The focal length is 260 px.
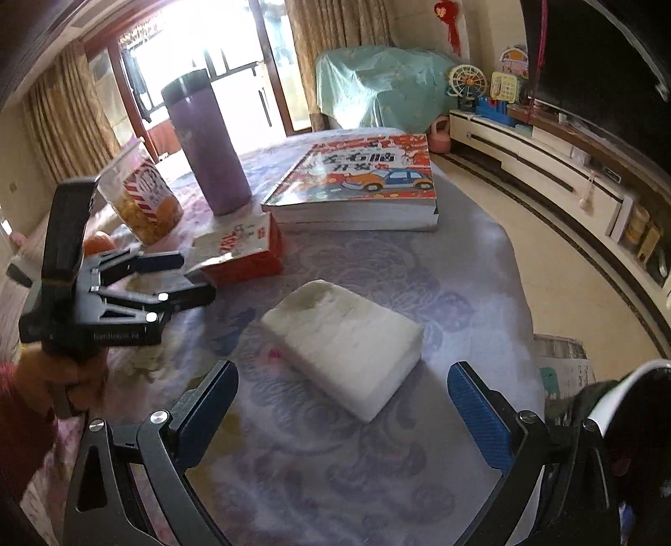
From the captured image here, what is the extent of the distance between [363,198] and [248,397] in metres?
0.172

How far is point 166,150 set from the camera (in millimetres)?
2419

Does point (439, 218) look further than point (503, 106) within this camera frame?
No

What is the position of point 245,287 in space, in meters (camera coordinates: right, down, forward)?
(-0.079, -0.001, 0.205)

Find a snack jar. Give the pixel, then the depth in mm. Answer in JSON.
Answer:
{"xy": [142, 201], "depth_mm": 266}

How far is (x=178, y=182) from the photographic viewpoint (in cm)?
48.4

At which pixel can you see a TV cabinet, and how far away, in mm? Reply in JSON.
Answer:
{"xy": [545, 159], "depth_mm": 781}

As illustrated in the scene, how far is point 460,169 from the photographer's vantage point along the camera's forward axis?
50.46 inches

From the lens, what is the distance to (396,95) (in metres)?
1.155

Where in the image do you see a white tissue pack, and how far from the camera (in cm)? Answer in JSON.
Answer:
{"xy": [344, 340], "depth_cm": 12.0}

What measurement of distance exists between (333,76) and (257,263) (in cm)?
196.2

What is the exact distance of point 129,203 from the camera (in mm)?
256

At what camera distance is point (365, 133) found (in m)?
0.397

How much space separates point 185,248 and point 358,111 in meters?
1.547

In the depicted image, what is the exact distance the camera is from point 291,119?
202.7 centimetres

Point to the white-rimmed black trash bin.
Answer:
(625,386)

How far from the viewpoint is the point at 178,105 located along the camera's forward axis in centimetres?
19.2

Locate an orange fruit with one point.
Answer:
(98, 243)

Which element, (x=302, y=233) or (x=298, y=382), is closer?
(x=298, y=382)

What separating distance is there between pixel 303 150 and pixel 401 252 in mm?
315

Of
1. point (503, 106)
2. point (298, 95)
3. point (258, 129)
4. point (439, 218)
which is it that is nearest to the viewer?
point (439, 218)

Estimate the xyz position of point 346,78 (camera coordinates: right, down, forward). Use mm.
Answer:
(41, -1412, 1314)
